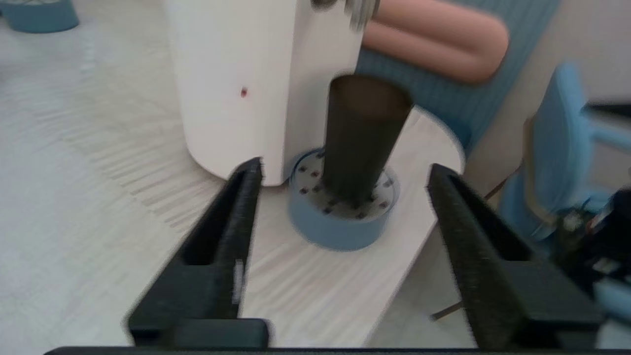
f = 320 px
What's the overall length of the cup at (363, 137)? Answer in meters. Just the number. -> 0.12
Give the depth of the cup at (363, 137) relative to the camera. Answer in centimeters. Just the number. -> 28
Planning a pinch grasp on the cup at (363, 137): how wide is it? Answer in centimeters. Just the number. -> 6
